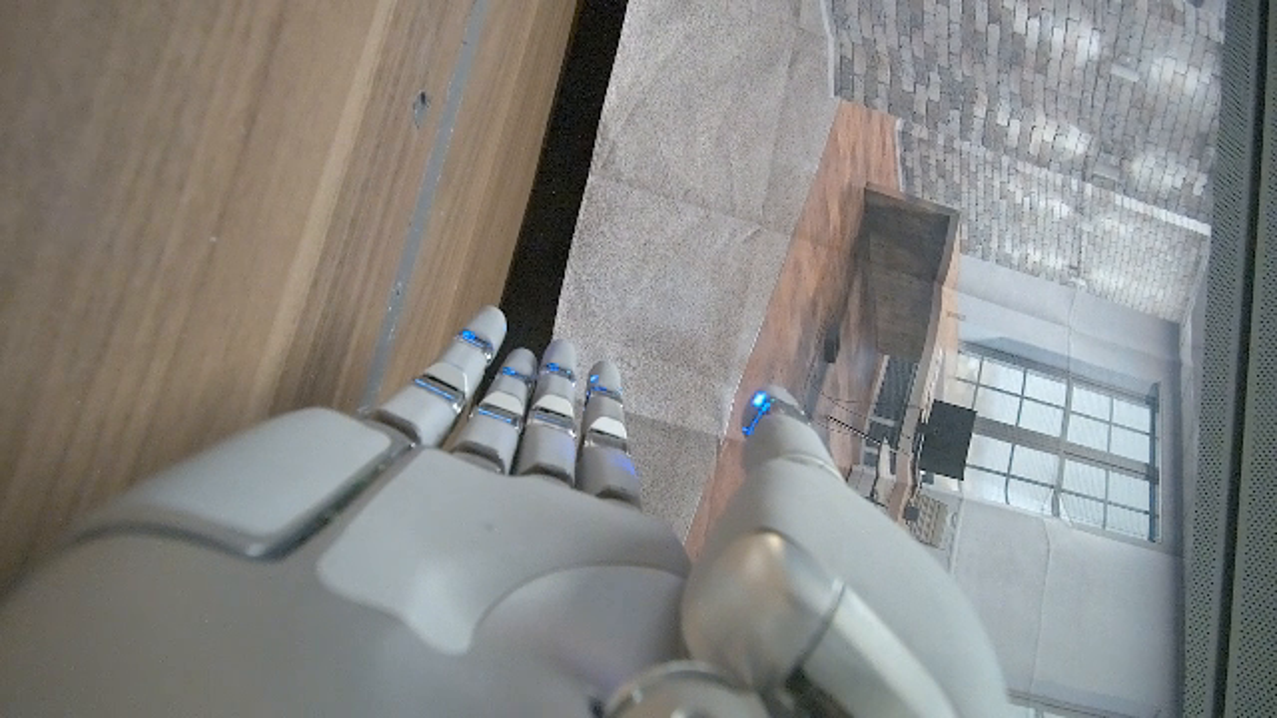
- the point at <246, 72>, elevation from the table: 0.0 cm
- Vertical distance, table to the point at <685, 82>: 13.7 cm
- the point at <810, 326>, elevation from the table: 33.2 cm
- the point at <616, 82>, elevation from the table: 6.4 cm
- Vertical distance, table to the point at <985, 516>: 57.6 cm
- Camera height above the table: 10.8 cm
